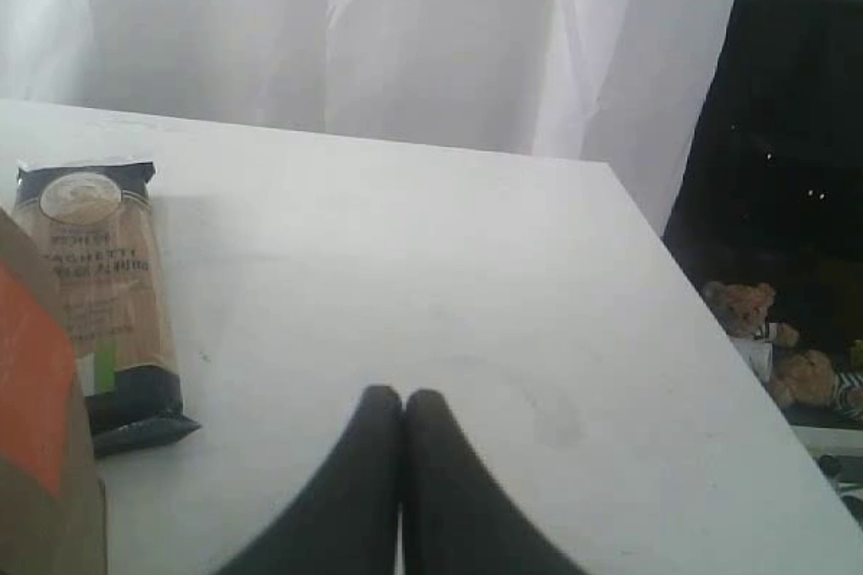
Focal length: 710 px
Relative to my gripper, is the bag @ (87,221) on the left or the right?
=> Easy: left.
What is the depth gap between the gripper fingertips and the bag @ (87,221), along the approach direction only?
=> That'd be 0.345 m.
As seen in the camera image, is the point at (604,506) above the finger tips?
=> No.
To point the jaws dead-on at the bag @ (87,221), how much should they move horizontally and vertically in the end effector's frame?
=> It's 0.203 m left and 0.071 m down in the gripper's frame.
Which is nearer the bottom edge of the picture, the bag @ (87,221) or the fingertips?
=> The fingertips are nearer the bottom of the picture than the bag @ (87,221).
